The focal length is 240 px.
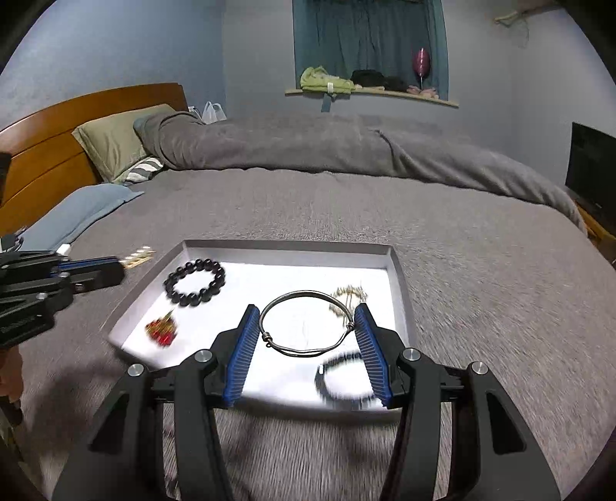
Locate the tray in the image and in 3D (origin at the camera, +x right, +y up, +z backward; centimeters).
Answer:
[285, 266], at (-2.5, -1.7, -30.7)

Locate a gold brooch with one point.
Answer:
(349,299)

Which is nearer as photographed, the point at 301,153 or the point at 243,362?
the point at 243,362

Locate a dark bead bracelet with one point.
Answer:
[195,282]

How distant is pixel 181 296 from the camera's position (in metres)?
0.258

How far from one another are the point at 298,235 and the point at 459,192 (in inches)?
18.02

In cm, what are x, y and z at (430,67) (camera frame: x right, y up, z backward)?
(133.9, 197.2, -167.3)

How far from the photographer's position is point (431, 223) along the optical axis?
0.384 metres

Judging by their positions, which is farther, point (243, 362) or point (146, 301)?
point (146, 301)

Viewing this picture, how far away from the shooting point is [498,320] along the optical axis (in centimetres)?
18.9

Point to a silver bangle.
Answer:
[304,326]

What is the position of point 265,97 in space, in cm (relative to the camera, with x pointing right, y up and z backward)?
(-38.6, 152.0, -194.0)

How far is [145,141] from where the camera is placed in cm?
85.1

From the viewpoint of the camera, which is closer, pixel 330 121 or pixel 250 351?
pixel 250 351

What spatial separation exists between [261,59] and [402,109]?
4.681ft

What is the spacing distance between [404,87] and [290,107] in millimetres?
1219

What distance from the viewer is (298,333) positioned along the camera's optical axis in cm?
21.7

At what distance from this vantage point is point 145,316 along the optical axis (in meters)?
0.239

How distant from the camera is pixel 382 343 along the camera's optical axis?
86 mm

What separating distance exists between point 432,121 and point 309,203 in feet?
6.671

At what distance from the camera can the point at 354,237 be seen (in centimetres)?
35.8

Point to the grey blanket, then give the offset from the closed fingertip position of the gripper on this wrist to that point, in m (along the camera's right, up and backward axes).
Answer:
(347, 204), offset (0.084, 0.135, -0.341)

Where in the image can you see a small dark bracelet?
(341, 380)
